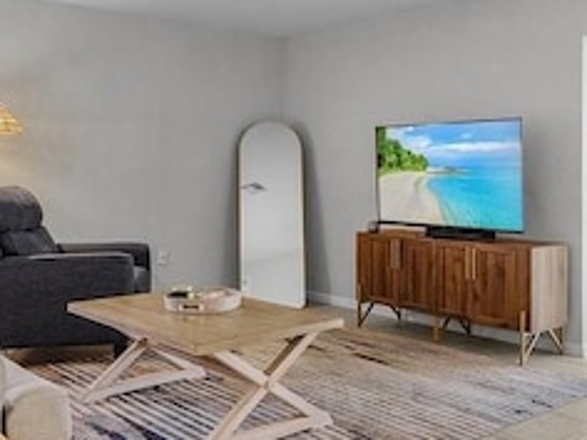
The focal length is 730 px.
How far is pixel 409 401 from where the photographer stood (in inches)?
146

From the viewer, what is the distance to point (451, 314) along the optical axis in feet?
15.6

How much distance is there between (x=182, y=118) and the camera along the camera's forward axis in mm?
6163

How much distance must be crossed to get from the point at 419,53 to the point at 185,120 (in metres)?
2.03

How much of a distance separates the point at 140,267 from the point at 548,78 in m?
2.99

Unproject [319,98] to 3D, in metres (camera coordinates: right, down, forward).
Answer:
(0.25, -1.09, 6.43)

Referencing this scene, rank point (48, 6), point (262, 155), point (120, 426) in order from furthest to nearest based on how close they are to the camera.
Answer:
point (262, 155)
point (48, 6)
point (120, 426)

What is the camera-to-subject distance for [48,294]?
4.40 m

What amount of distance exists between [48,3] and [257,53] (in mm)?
1861

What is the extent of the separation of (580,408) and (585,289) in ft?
3.89

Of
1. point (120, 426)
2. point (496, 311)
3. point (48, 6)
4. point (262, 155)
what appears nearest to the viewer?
point (120, 426)

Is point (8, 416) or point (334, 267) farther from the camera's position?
point (334, 267)

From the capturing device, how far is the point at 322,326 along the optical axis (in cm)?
317

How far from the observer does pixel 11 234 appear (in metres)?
4.65

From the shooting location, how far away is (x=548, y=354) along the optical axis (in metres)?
4.60

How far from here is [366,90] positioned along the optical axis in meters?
5.94

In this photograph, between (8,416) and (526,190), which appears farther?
(526,190)

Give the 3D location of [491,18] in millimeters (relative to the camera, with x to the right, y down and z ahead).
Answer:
(1390, -1415, 4929)

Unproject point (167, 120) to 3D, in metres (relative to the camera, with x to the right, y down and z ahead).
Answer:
(-1.00, -0.83, 6.08)

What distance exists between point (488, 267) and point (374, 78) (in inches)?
81.2

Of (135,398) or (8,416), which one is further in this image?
(135,398)

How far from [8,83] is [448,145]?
3.11 metres

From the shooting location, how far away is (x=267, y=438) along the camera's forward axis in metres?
3.21
